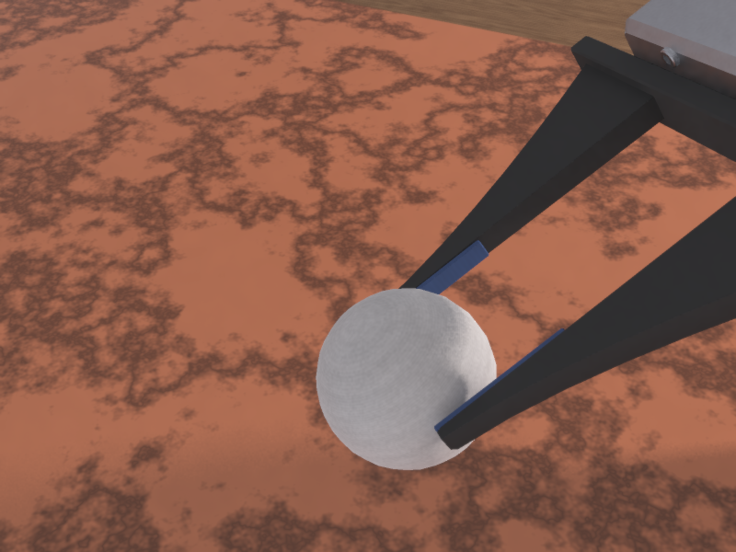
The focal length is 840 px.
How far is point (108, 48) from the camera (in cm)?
98.7
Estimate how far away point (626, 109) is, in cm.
19.9
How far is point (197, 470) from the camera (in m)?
0.516
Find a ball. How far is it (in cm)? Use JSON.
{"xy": [401, 375], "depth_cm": 16.6}
